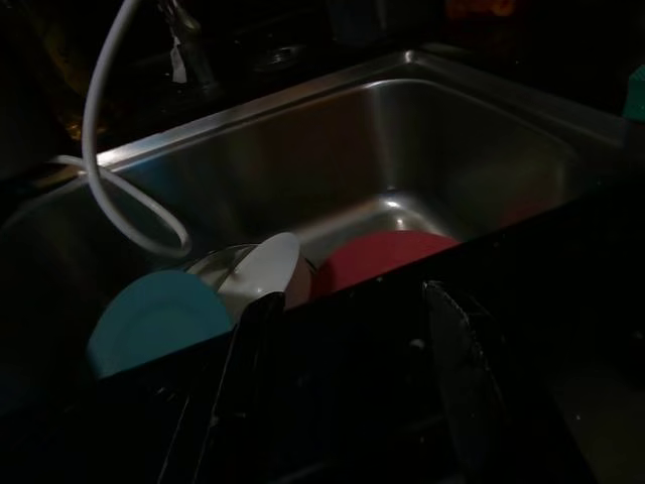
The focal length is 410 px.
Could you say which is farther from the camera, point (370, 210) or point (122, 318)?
point (370, 210)

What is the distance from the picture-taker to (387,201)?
496mm

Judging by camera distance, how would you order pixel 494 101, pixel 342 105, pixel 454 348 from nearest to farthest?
1. pixel 454 348
2. pixel 494 101
3. pixel 342 105

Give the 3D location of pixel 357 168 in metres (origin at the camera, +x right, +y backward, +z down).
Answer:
(0.040, -0.475, -0.078)

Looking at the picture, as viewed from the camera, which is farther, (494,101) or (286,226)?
(286,226)

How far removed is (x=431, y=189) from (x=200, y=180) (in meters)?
0.250

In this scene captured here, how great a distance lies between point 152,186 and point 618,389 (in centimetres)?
41.2

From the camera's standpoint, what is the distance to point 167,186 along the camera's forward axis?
421 millimetres

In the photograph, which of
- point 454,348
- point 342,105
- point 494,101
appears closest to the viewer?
point 454,348

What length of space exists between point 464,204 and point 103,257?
0.373 meters

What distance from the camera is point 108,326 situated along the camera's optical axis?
33.5 cm

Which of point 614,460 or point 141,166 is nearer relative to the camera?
point 614,460

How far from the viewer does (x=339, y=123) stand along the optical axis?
438 mm

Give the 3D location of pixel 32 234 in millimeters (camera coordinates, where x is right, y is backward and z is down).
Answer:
(-266, -376, -1)

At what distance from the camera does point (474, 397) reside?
7.6cm

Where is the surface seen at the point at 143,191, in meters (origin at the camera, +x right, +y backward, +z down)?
(-0.181, -0.415, -0.045)

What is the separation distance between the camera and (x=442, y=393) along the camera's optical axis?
0.091 metres

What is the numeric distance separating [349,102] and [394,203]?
0.435ft

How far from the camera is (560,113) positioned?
256 mm

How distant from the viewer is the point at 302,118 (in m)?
0.424

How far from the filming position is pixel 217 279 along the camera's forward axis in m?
0.414

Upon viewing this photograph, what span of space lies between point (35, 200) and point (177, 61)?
0.223 metres

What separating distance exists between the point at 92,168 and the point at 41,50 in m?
0.197
